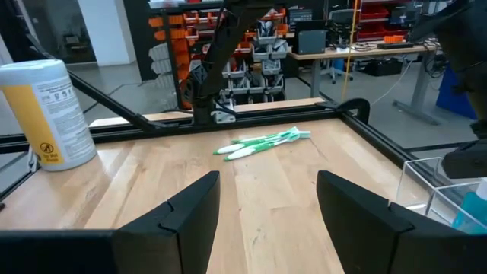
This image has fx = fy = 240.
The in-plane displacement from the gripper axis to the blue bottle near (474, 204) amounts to 22.5 centimeters right and 9.5 centimeters down.
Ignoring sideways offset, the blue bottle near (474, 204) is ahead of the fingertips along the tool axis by 11.2 centimeters.
